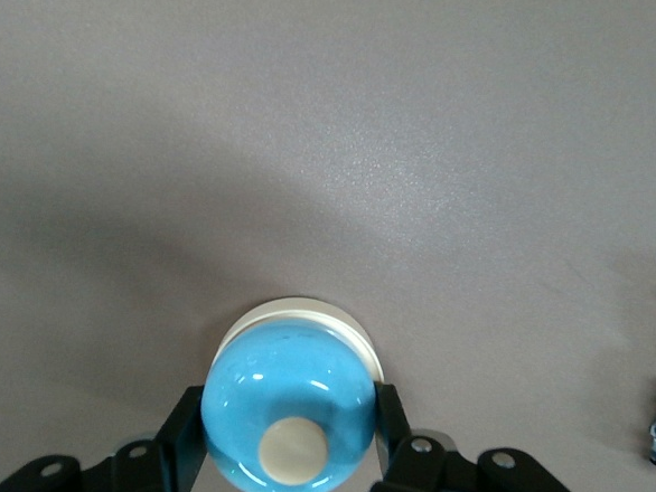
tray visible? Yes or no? No.
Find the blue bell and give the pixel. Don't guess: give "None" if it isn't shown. (x=287, y=386)
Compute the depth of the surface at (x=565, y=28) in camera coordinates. Approx. 0.157 metres.
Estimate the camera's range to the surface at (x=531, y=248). Approx. 0.165 metres.
